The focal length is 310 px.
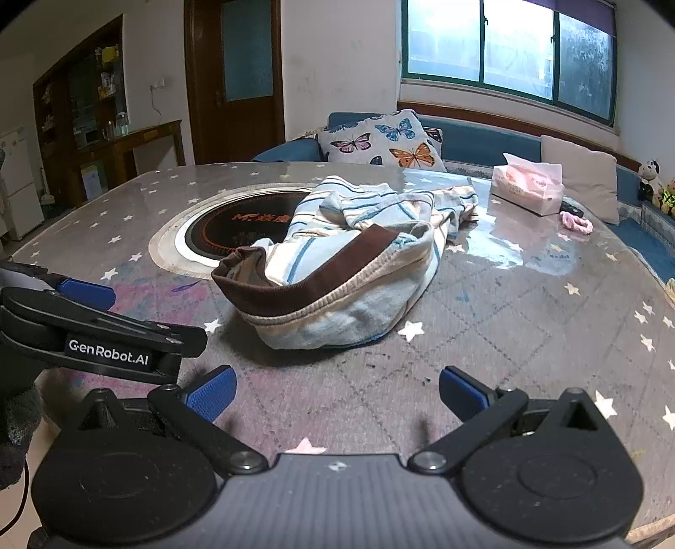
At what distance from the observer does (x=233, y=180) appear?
0.590 meters

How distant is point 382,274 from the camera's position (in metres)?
0.197

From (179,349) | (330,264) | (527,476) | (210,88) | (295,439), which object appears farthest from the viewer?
(210,88)

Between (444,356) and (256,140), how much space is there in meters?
2.570

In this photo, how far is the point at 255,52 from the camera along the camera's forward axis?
1.980 metres

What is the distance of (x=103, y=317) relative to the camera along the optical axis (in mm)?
111

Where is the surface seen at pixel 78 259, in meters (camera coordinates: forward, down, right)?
(0.349, -0.050, -0.385)

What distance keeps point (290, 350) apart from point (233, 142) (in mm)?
2662

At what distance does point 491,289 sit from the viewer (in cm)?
27.1

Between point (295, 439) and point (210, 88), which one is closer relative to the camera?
point (295, 439)

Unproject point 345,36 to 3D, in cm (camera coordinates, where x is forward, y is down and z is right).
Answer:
(156.8, -168.7, 5.7)

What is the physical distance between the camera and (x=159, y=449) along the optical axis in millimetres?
53

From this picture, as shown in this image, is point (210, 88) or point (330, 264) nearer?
point (330, 264)

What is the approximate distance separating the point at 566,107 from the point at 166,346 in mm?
3149

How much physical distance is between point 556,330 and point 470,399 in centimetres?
18.5

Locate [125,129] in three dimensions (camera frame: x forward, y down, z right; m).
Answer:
(1.975, -1.404, -1.810)

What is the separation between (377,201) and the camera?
0.342 m

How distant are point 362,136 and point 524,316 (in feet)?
5.159

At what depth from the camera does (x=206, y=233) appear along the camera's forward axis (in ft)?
1.281

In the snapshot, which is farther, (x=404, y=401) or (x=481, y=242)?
(x=481, y=242)

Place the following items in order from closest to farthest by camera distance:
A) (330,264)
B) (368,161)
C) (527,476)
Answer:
(527,476), (330,264), (368,161)

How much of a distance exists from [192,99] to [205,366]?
8.731 ft

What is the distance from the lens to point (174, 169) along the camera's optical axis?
766 mm
